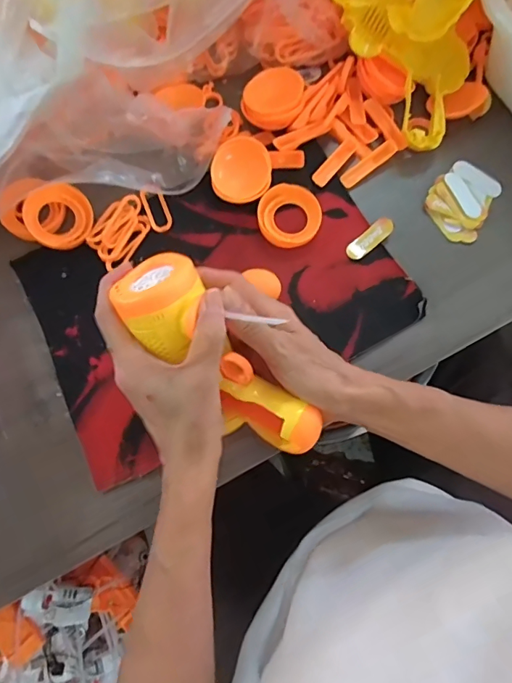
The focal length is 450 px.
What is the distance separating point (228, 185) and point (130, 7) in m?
0.161

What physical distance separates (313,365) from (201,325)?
0.252 ft

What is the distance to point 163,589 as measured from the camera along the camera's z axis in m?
0.285

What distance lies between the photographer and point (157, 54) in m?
0.383

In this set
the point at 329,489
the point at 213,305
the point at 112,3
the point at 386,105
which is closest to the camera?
the point at 213,305

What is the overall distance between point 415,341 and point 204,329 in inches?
9.48

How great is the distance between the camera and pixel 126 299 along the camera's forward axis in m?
0.289

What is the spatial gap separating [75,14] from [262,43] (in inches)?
7.04

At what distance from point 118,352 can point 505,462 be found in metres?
0.276

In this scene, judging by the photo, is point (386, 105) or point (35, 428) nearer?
point (35, 428)

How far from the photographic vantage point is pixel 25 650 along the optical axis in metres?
0.456

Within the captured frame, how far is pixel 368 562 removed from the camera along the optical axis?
29.6cm

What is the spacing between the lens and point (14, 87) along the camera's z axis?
14.65 inches

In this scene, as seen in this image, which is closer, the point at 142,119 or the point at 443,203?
the point at 142,119

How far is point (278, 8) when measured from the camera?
41.1 cm

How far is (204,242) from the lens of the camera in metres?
0.429

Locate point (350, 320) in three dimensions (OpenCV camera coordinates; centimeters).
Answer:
(8.5, -1.9, 40.7)

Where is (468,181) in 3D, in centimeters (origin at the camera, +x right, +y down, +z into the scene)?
(20.5, -15.4, 43.9)

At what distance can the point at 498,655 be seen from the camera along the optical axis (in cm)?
19.1

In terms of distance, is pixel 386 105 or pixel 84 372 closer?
pixel 84 372

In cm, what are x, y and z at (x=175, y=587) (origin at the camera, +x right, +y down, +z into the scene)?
(-5.1, 15.7, 28.9)

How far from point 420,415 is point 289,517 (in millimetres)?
252

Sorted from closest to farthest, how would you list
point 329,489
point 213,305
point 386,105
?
1. point 213,305
2. point 386,105
3. point 329,489
